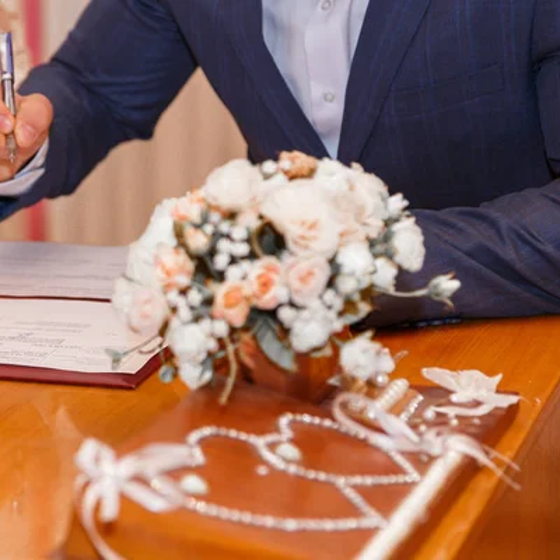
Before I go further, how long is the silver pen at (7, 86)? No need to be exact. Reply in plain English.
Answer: The object referred to as the silver pen at (7, 86) is roughly 11 centimetres long.
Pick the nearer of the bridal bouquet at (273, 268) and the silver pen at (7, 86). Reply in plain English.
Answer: Looking at the bridal bouquet at (273, 268) and the silver pen at (7, 86), the camera sits closer to the bridal bouquet.
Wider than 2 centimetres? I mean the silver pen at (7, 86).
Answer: no
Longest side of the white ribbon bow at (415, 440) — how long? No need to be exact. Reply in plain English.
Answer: The longest measurement of the white ribbon bow at (415, 440) is around 13 centimetres.
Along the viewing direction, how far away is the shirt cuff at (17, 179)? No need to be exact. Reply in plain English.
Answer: The distance from the camera to the shirt cuff at (17, 179) is 167 centimetres.
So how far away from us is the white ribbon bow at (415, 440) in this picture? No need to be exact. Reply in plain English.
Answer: The range from the camera to the white ribbon bow at (415, 440) is 113 centimetres.
